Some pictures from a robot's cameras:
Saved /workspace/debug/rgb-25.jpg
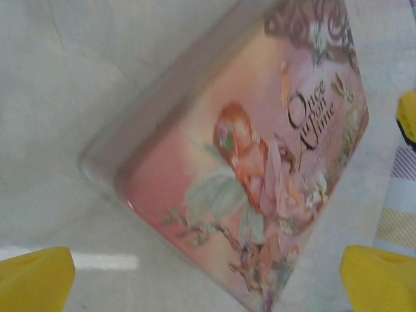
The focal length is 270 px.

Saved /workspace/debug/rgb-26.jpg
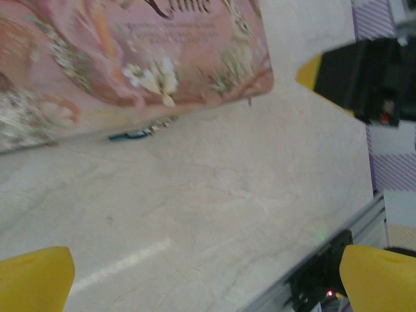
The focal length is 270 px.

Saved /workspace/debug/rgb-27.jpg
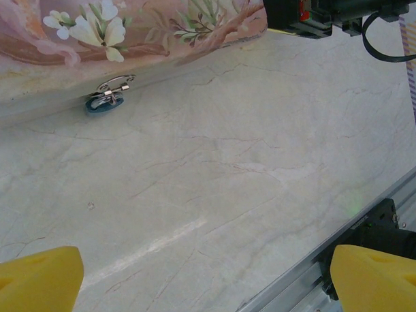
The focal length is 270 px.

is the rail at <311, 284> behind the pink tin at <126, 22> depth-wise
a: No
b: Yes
b: Yes
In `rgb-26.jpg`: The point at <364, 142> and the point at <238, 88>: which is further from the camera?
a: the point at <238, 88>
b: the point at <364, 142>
b: the point at <364, 142>
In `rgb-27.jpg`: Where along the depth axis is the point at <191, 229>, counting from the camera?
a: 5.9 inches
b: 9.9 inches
b: 9.9 inches
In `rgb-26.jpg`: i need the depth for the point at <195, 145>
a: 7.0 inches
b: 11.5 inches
b: 11.5 inches
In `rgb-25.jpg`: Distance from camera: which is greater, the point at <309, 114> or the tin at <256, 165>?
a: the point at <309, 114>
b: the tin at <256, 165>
a: the point at <309, 114>
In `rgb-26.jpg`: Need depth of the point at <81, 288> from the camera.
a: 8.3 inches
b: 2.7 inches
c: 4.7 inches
a: 8.3 inches
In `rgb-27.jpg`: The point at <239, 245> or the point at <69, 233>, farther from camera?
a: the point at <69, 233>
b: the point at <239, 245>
b: the point at <239, 245>
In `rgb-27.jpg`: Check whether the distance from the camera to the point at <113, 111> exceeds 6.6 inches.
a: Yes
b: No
a: Yes
